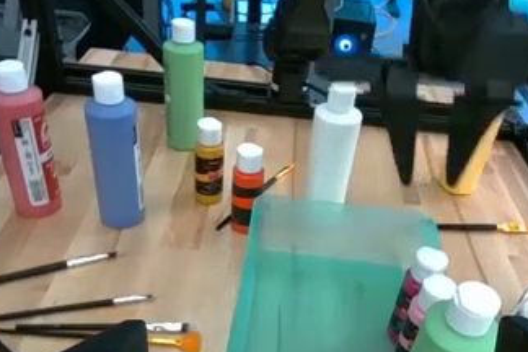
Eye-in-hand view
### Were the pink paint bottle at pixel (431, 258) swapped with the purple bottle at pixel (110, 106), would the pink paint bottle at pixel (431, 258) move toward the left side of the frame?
yes

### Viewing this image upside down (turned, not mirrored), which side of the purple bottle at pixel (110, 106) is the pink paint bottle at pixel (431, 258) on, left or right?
left

